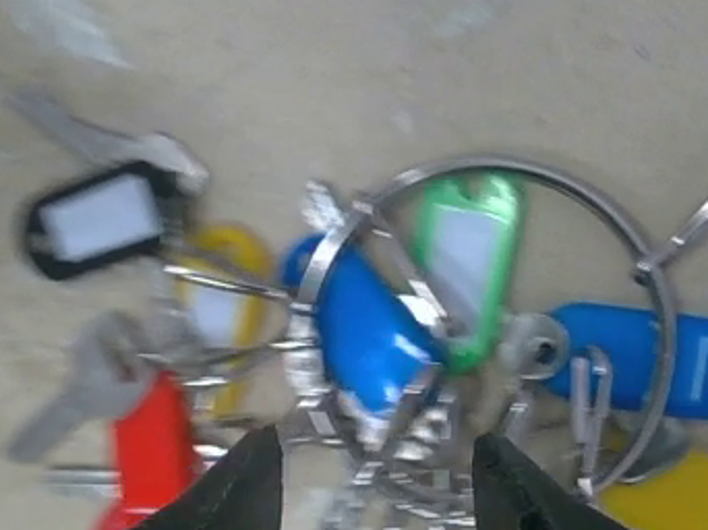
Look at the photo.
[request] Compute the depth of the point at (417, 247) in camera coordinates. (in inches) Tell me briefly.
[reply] In this image, the depth of the point at (417, 247) is roughly 7.5 in.
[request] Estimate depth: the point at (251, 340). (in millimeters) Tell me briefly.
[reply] The camera is separated from the point at (251, 340) by 202 mm.
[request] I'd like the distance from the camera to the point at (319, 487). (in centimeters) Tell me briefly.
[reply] The distance between the lens and the point at (319, 487) is 20.1 cm.
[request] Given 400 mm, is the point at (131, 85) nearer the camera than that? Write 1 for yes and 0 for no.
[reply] 1
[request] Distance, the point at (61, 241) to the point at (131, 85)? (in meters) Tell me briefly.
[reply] Straight-line distance, the point at (61, 241) to the point at (131, 85): 0.042 m.
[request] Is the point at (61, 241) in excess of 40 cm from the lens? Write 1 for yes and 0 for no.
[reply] 0
